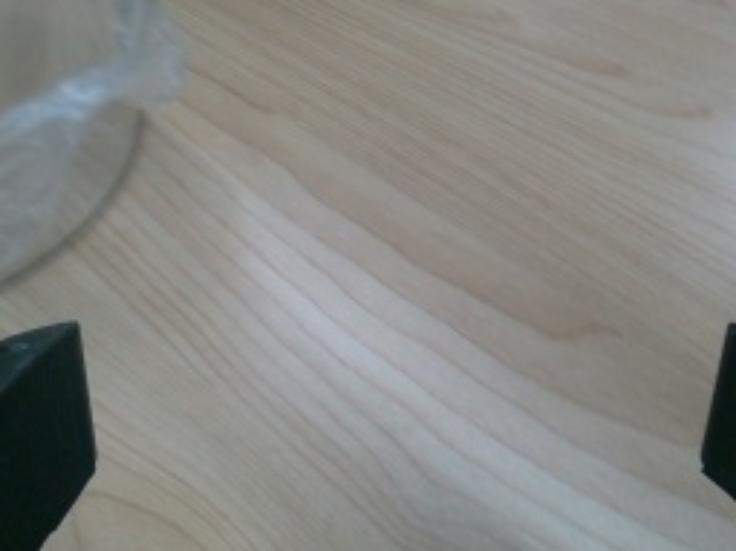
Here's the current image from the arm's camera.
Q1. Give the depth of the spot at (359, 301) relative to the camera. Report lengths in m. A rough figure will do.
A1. 0.19 m

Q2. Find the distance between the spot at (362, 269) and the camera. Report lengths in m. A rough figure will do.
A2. 0.19 m

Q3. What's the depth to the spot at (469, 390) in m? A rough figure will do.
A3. 0.17 m

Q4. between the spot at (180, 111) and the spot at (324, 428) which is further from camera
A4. The spot at (180, 111)

